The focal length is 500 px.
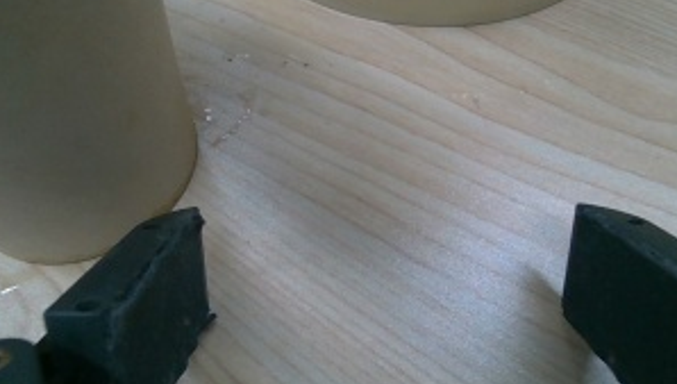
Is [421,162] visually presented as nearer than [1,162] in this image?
No

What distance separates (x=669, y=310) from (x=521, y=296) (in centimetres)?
3.9

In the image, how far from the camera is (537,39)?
142 millimetres

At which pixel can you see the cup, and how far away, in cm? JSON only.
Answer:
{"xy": [10, 87], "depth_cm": 6.6}

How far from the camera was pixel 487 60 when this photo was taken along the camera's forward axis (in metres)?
0.138

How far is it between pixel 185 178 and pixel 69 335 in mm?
63

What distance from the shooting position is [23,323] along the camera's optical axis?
3.99 inches

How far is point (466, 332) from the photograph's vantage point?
3.94 inches

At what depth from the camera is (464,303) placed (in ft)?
0.339

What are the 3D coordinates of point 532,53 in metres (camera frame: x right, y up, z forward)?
(0.055, 0.039, 0.139)

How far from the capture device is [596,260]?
0.266 ft

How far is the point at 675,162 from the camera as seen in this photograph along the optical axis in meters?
0.120

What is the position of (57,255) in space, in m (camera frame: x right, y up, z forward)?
(-0.059, -0.013, 0.104)

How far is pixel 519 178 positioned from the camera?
0.119m

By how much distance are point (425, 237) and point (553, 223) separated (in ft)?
0.097

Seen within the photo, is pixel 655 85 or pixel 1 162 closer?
pixel 1 162

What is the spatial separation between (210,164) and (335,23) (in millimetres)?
58
